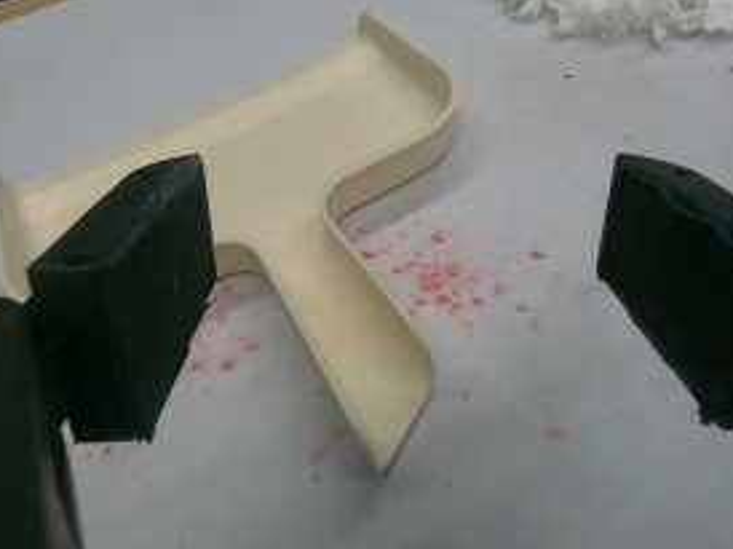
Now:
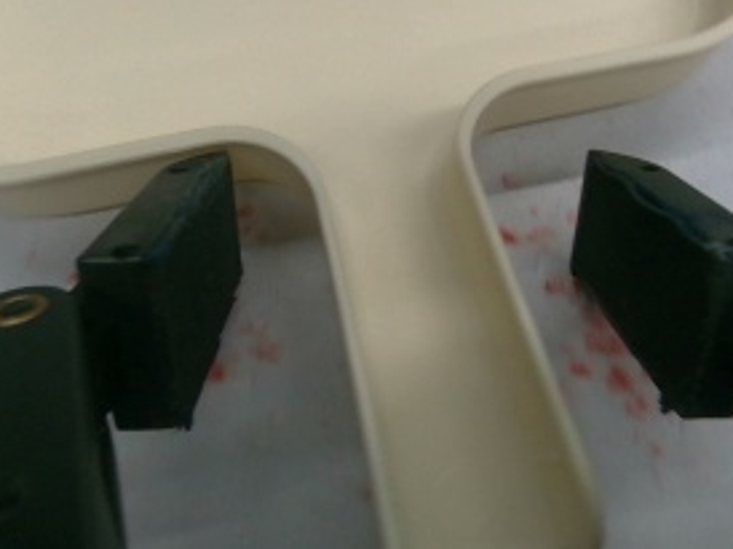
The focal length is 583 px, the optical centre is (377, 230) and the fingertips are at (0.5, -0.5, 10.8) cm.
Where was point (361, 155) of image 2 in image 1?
[283, 244]
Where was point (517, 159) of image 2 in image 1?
[365, 219]
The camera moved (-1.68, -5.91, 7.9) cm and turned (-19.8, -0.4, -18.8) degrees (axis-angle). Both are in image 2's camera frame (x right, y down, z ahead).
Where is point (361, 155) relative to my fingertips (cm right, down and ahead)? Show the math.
In image 1: (283, 244)
Lens distortion: small
Corrected for the turn = (283, 244) rotated by (19.8, 0.4, 18.8) degrees = (316, 6)
Disparity in y = 6 - 155 = -149 px
Pixels from centre = 6 - 230 = -224 px
Depth = (focal length × move down - pixels from centre × move ahead) / disparity = (583 × (-5.91) - (-224) × 7.9) / (-149) = (-3445.53 - (-1769.6)) / (-149) = -1675.93 / (-149) = 11.2 cm
Right of the camera = (x - centre x) × depth / focal length = (361 - 377) × 11.2 / 583 = -0.3 cm
Down from the camera = (y - centre y) × depth / focal length = (155 - 230) × 11.2 / 583 = -1.4 cm
From the fingertips = (right, down, depth) - fingertips = (-0.3, -1.4, 11.2) - (0.5, -0.5, 10.8) = (-0.8, -0.9, 0.4) cm
Between the fingers? maybe
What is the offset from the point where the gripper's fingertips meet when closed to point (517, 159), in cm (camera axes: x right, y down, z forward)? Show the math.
In image 1: (365, 219)
Lens distortion: small
Corrected for the turn = (365, 219) rotated by (19.8, 0.4, 18.8) degrees = (407, 9)
Disparity in y = 9 - 159 = -150 px
Pixels from centre = 9 - 230 = -221 px
Depth = (focal length × move down - pixels from centre × move ahead) / disparity = (583 × (-5.91) - (-221) × 7.9) / (-150) = (-3445.53 - (-1745.9)) / (-150) = -1699.63 / (-150) = 11.3 cm
Right of the camera = (x - centre x) × depth / focal length = (517 - 377) × 11.3 / 583 = 2.7 cm
Down from the camera = (y - centre y) × depth / focal length = (159 - 230) × 11.3 / 583 = -1.4 cm
From the fingertips = (right, down, depth) - fingertips = (2.7, -1.4, 11.3) - (0.5, -0.5, 10.8) = (2.2, -0.9, 0.5) cm
Between the fingers? maybe
